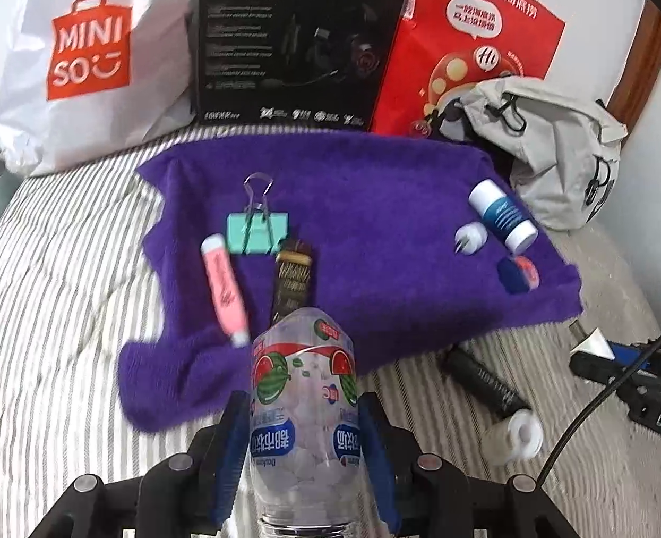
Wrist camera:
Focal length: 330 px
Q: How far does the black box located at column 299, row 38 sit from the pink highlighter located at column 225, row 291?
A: 28.2 cm.
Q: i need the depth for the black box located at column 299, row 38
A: 28.5 cm.
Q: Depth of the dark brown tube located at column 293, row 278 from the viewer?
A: 19.9 cm.
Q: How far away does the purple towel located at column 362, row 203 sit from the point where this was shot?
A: 28.6 cm.
